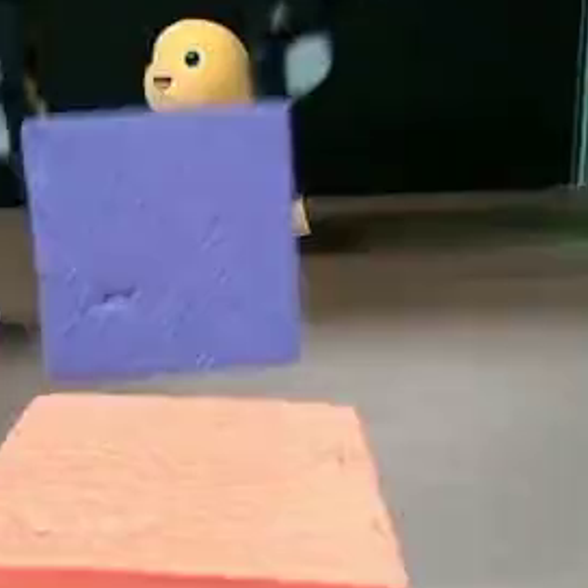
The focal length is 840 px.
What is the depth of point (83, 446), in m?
0.133
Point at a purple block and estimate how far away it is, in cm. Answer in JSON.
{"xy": [167, 249], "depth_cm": 18.2}
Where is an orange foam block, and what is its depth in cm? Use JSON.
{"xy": [167, 584], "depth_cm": 10.1}
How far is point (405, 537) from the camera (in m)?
0.303
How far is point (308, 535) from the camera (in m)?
0.110
